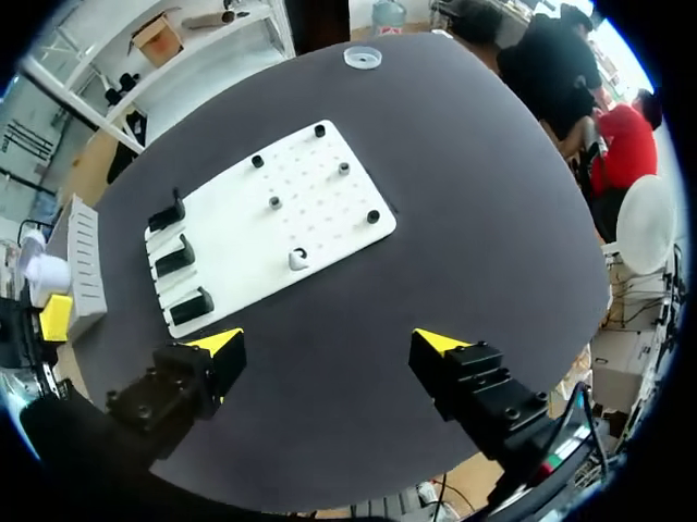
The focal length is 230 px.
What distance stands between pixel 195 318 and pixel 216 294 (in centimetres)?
3.7

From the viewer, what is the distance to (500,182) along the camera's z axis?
0.762 feet

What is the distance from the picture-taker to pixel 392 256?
22.7 cm

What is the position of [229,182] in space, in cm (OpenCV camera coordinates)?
(-12.7, -8.6, 24.6)

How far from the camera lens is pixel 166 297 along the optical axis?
9.04 inches

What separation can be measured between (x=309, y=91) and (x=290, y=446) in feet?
1.532

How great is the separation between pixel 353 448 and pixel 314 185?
30.5cm

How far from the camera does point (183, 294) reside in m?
0.229

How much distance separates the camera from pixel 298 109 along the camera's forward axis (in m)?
0.264

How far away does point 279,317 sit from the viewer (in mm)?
223

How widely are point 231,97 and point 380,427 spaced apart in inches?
19.84

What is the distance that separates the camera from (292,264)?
7.60 inches

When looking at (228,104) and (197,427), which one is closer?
(197,427)

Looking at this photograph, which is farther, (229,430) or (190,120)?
(190,120)

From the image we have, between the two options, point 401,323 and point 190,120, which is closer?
point 401,323

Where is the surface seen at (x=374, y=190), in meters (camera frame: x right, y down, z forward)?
(0.041, -0.066, 0.234)

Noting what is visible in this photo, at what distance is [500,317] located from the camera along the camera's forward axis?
208 mm

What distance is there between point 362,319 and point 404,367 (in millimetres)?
69

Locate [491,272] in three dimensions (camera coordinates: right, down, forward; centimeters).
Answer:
(17.7, 2.1, 21.7)

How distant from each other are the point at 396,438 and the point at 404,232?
0.238 metres

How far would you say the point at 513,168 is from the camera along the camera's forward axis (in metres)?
0.234
